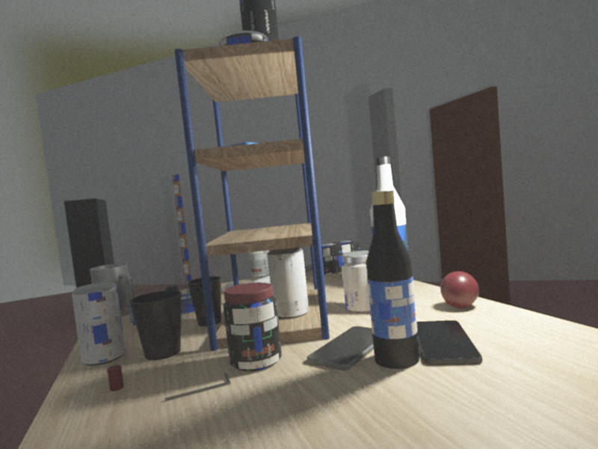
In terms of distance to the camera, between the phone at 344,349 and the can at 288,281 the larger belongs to the can.
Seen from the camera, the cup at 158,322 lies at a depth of 62.2 centimetres.
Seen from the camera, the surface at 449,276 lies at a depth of 73.2 centimetres.
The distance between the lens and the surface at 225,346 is 65.2 centimetres.
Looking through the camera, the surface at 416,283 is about 94.6 centimetres away.
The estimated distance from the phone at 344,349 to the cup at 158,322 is 28.8 centimetres.
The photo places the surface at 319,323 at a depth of 67.6 centimetres.
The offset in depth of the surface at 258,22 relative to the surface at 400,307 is 22.0 centimetres.
